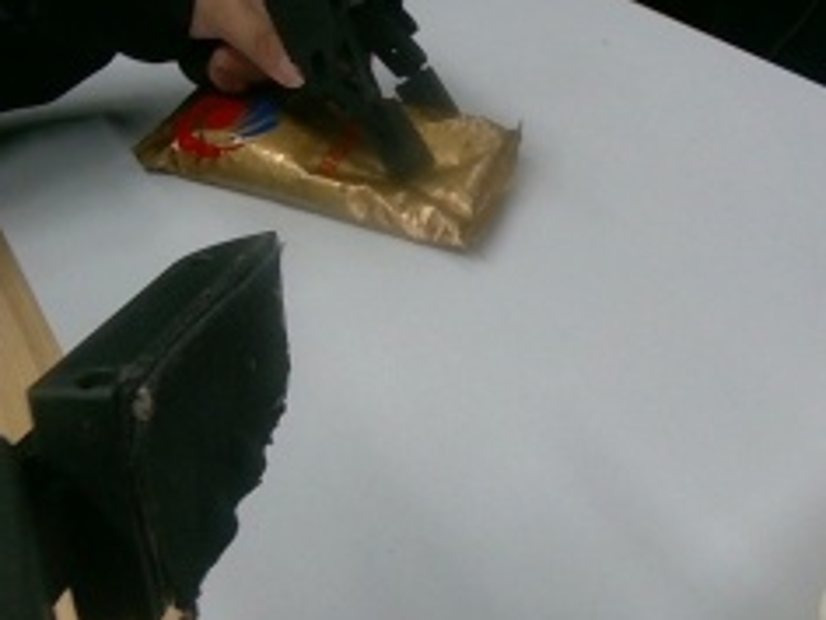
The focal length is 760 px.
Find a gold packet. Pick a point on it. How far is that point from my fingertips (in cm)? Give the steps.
Where the fingertips would meet: pixel (562, 289), depth ≈ 11.2 cm
Gold packet: pixel (239, 145), depth ≈ 39.3 cm
Forward = object depth - fingertip depth = 39.3 - 11.2 = 28.1 cm
Right of the fingertips ≈ -14.5 cm
Down from the fingertips ≈ -5.8 cm
Straight-line distance = √(forward² + right² + down²) = √(28.1² + (-14.5)² + (-5.8)²) = 32.1 cm
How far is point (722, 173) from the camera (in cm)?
44.1
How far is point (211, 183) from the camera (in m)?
0.41
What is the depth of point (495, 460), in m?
0.28
